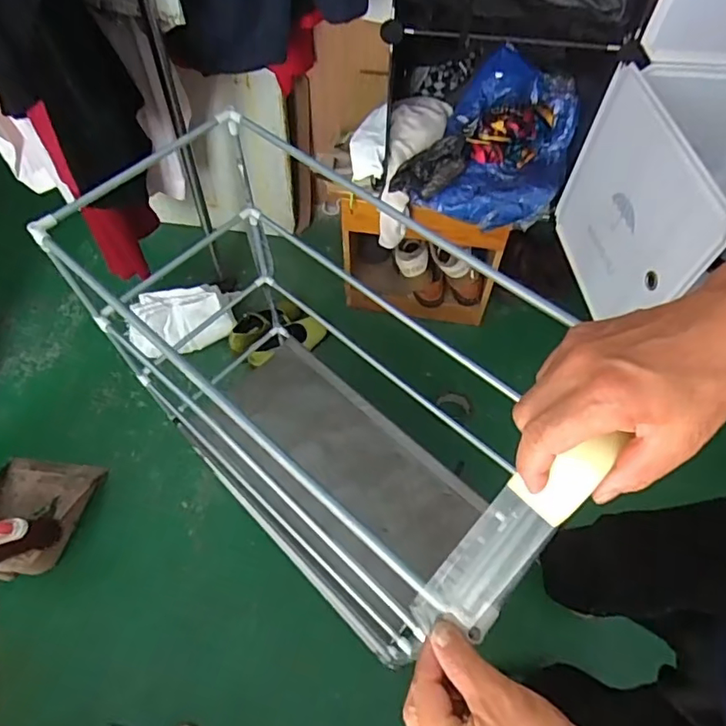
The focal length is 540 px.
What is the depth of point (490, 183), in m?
1.001
